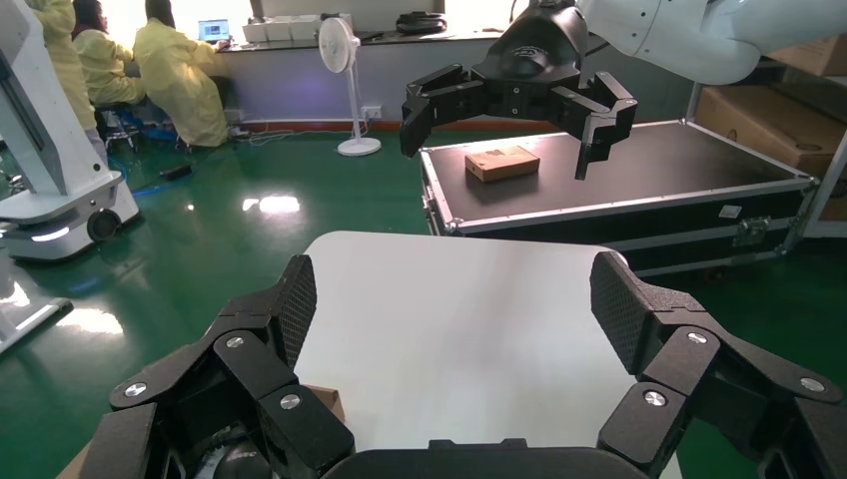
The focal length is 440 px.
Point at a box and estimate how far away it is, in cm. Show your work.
Position in the image: (498, 164)
Edge pixels: (467, 170), (536, 156)
Size in the image = √((536 − 467)² + (170 − 156)²) = 70 px
Real size ≈ 28.1 cm
Depth = focal length × real size ÷ size in the image = 440 × 28.1 ÷ 70 = 176.6 cm
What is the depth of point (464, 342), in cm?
61.6
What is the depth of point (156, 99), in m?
3.39
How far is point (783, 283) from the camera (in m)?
1.89
